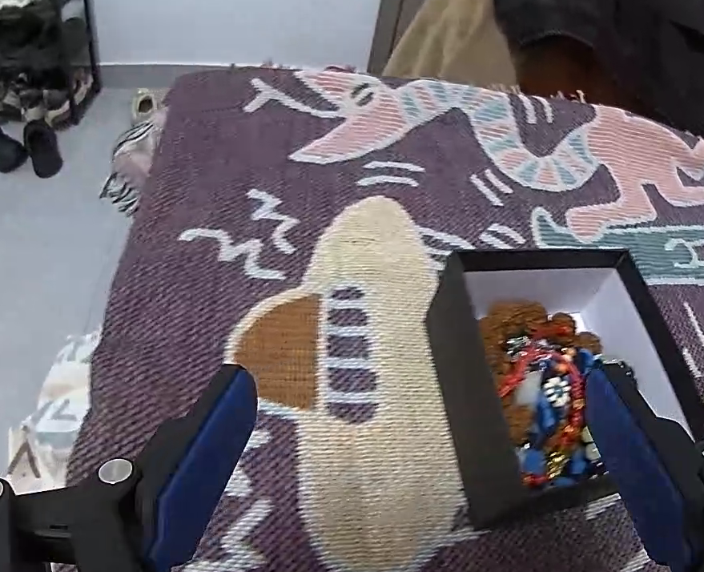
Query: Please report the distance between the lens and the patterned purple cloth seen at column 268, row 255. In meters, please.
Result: Maybe 0.277 meters.
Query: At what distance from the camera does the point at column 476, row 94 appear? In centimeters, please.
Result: About 38.1 centimeters.
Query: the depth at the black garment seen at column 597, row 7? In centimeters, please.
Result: Somewhere near 48.9 centimeters.
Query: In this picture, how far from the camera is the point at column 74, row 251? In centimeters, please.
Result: 117.2 centimeters from the camera.
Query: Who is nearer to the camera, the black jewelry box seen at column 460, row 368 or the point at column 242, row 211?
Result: The black jewelry box seen at column 460, row 368 sits closer.
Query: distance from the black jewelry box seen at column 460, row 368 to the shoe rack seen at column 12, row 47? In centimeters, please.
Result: Roughly 174.7 centimeters in a straight line.
